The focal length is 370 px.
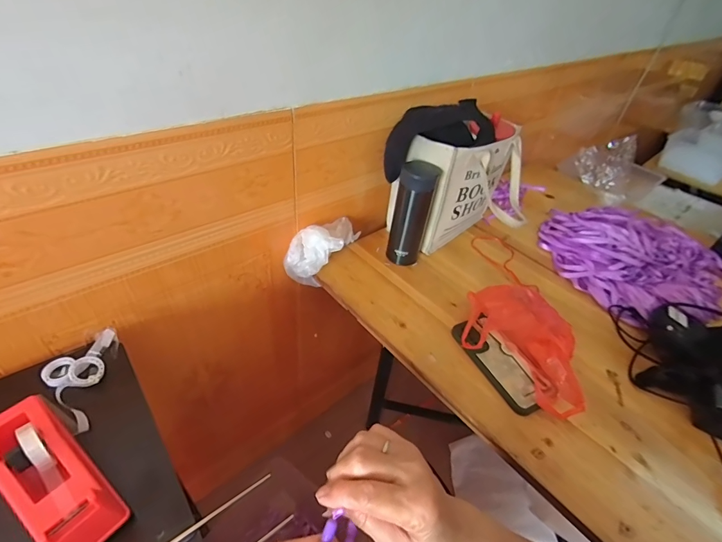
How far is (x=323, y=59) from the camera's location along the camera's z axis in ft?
3.489

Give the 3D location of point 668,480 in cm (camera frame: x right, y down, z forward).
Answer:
(38.4, 26.2, 46.0)

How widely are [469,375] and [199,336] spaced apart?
1.539ft

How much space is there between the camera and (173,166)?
1.574 feet

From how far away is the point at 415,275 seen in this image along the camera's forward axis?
710mm

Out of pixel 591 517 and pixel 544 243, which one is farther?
pixel 544 243

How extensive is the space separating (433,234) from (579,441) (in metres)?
0.410

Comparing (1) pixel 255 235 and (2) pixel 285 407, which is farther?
(2) pixel 285 407

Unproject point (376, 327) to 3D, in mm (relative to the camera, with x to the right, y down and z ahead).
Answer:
(26, 91, 601)

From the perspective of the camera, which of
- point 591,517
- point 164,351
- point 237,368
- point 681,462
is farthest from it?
point 237,368

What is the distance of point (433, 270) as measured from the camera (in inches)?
28.63

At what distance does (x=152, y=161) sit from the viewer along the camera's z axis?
459 millimetres

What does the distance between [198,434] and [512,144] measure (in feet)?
2.937

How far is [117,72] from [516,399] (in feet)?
2.080

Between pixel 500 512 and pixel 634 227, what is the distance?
87.3 centimetres

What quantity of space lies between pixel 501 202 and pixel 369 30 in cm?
62.9

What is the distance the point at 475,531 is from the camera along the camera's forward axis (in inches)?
12.21

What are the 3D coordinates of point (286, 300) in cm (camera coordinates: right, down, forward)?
(-15.6, 6.1, 76.8)

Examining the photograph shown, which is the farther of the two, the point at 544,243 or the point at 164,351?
the point at 544,243

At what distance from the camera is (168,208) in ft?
1.652

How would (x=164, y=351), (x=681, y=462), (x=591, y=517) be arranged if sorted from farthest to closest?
(x=164, y=351) → (x=681, y=462) → (x=591, y=517)

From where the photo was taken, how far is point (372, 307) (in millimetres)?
639

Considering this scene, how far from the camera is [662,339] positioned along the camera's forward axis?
579 millimetres
